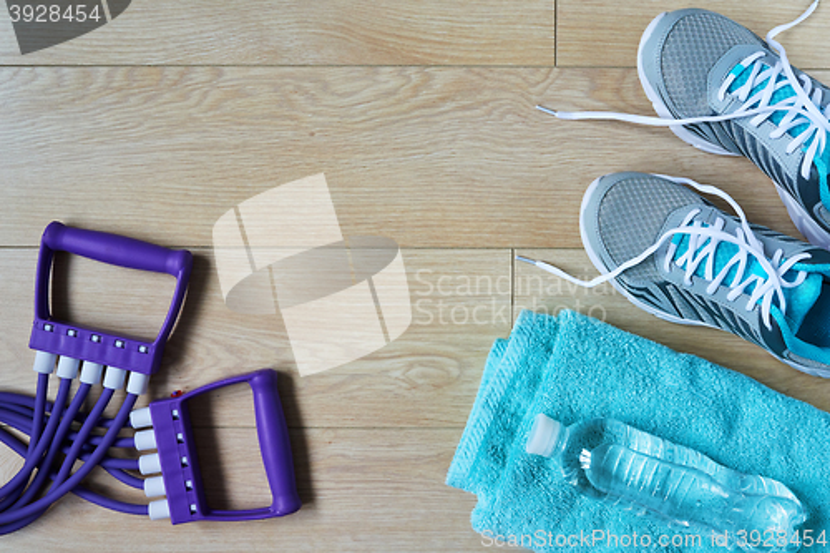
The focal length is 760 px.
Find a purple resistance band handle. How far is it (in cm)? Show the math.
Pixel: (95, 337)
Opposite edges: (29, 344), (185, 249)
Size in the image = √((185 - 29)² + (344 - 249)²) = 183 px
True size ≈ 14.5 cm
Distance = focal length × true size / size in the image = 760 × 14.5 / 183 = 60.2 cm
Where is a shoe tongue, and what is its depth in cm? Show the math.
Pixel: (752, 268)
Opposite edges: (674, 239), (814, 303)
Size in the image = √((814 - 674)² + (303 - 239)²) = 154 px
True size ≈ 11.6 cm
Distance = focal length × true size / size in the image = 760 × 11.6 / 154 = 57.2 cm
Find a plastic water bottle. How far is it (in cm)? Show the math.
Pixel: (669, 480)
Opposite edges: (530, 434), (795, 527)
Size in the image = √((795 - 530)² + (527 - 434)²) = 281 px
True size ≈ 21.3 cm
Distance = focal length × true size / size in the image = 760 × 21.3 / 281 = 57.6 cm
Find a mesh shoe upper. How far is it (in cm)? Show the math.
Pixel: (698, 57)
Opposite edges: (673, 103), (719, 15)
Size in the image = √((719 - 673)² + (103 - 15)²) = 99 px
True size ≈ 8.0 cm
Distance = focal length × true size / size in the image = 760 × 8.0 / 99 = 61.4 cm
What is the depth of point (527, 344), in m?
0.59
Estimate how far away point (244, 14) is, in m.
0.64
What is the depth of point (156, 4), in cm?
63.9
